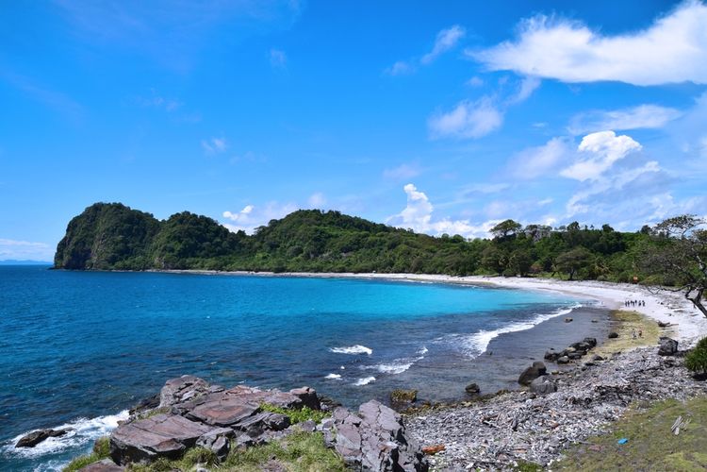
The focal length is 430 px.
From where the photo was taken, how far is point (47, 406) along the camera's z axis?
25062 mm

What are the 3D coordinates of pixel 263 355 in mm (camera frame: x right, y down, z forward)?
(-7990, 10584, 38250)

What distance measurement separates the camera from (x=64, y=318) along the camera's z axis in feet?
208

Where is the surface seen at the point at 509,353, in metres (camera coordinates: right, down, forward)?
(13.73, 10.33, 37.94)

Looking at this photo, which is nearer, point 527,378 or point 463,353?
point 527,378

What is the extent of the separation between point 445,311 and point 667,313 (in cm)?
2944

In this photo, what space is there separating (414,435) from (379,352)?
2091 cm

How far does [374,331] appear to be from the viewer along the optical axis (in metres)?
51.6

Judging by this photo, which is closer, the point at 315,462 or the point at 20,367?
the point at 315,462

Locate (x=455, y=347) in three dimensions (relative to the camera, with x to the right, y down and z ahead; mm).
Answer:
(9745, 10644, 41062)

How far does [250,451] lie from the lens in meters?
12.7

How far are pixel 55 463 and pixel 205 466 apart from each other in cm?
1093

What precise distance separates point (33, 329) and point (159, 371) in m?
32.2

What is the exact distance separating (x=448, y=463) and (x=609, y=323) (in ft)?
154

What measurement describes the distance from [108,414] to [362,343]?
25293 millimetres

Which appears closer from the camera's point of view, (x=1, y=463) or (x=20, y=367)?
(x=1, y=463)

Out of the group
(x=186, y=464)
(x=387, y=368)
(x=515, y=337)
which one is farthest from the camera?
(x=515, y=337)

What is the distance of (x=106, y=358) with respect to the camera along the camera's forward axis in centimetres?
3706

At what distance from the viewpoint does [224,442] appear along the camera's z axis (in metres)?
12.7

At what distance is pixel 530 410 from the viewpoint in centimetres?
1975

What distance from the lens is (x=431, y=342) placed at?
145ft

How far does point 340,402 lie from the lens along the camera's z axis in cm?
2530

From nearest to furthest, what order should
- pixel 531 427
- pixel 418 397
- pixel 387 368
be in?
1. pixel 531 427
2. pixel 418 397
3. pixel 387 368
